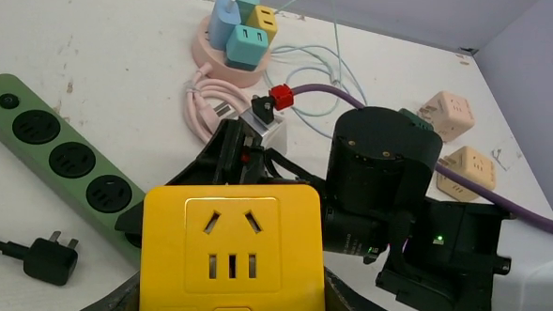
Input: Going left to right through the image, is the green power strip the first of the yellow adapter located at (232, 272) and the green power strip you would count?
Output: Yes.
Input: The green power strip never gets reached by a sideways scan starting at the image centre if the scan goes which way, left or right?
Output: Right.
